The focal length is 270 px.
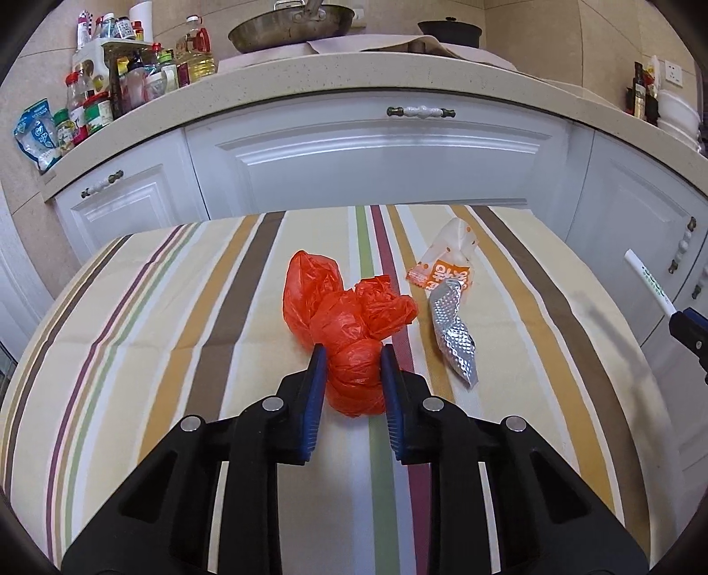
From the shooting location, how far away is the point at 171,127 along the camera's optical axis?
1.020 ft

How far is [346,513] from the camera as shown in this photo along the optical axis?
10.6 cm

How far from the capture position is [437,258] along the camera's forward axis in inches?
9.06

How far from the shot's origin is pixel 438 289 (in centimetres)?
21.2

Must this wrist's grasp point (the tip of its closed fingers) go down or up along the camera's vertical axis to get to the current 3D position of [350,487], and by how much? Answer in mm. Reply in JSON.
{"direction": "down", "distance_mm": 73}

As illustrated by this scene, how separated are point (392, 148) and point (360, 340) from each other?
0.410 m

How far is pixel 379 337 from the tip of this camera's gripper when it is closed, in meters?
0.016

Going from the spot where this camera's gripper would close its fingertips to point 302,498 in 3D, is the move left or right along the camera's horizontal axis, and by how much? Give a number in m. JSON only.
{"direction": "left", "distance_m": 0.028}

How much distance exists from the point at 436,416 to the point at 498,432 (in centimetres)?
2.0

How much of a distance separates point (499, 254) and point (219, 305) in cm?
28.8

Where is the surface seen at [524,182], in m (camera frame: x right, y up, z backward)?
(0.390, 0.238, -0.509)

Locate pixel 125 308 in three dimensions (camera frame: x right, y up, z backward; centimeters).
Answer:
(-26.8, -2.5, -23.4)

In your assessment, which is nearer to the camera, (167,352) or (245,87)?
(167,352)

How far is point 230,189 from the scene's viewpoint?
430mm

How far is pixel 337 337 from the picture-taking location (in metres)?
0.122

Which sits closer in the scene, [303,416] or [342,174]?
[303,416]

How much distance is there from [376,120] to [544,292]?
0.361m

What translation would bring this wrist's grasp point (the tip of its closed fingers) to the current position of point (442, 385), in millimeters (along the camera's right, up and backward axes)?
(56, -29, -30)

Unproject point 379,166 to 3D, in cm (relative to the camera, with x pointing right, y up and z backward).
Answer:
(4.2, 20.9, -44.7)

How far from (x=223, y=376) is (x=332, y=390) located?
102mm

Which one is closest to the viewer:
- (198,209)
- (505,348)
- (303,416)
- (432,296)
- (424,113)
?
(303,416)

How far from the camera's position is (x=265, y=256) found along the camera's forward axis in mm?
285

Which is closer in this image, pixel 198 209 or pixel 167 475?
pixel 167 475

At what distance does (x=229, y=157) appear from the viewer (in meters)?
0.392

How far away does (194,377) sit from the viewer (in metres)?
0.172

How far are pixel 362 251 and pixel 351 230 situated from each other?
0.045 meters

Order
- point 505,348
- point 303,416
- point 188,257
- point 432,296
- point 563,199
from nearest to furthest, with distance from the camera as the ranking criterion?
point 303,416
point 505,348
point 432,296
point 188,257
point 563,199
